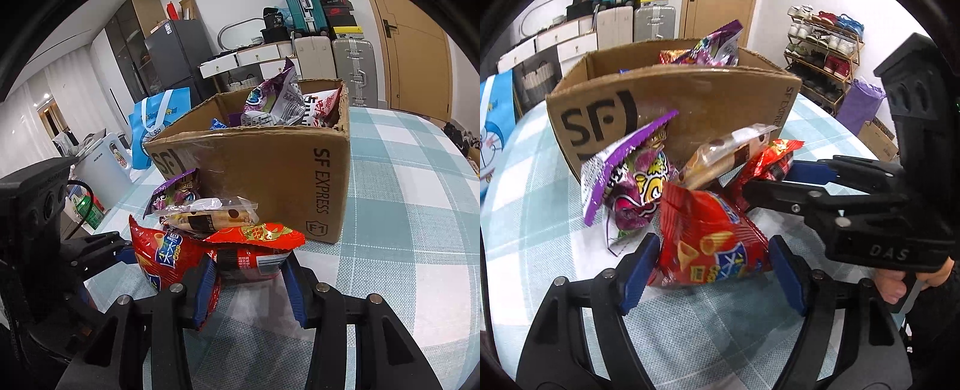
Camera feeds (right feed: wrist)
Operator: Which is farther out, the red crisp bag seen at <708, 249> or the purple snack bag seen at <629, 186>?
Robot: the purple snack bag
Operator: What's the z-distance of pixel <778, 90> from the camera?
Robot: 17.1 cm
